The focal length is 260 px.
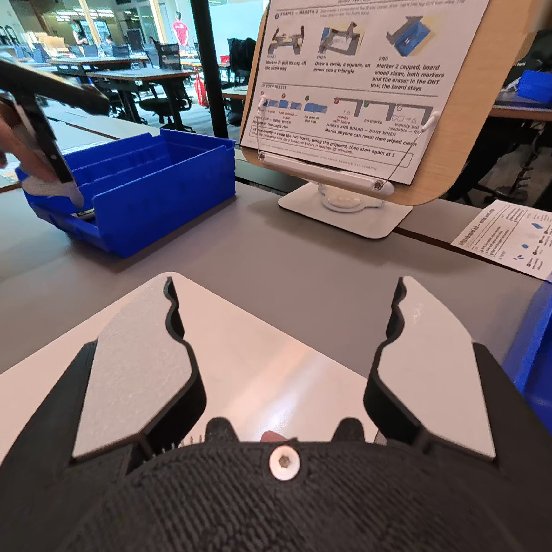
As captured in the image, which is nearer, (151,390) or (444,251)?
(151,390)

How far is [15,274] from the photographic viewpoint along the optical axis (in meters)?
0.381

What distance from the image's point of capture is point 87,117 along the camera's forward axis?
1250mm

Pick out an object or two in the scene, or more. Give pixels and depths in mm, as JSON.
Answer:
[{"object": "printed paper", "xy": [521, 240], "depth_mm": 391}, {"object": "instruction sheet", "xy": [359, 89], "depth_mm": 334}, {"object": "table", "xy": [310, 260], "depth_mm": 379}, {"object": "small blank whiteboard", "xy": [270, 359], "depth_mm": 257}]

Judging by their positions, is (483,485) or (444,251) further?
(444,251)

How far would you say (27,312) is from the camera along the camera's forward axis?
1.063 feet

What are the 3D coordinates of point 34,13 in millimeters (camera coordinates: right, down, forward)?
(-4292, -4671, 4939)

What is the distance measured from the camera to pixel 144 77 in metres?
2.726

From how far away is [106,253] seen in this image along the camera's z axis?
1.359 ft

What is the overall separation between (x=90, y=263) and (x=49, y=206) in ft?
0.419

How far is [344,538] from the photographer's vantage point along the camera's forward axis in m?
0.039

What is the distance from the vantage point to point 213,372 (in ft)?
0.818

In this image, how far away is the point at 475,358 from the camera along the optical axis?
74 mm

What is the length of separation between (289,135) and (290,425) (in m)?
0.385

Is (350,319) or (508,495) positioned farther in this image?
(350,319)

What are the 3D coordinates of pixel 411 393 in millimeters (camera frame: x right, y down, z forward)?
(36, 31, 65)

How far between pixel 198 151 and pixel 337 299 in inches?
17.63

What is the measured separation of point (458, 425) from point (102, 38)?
7579 mm
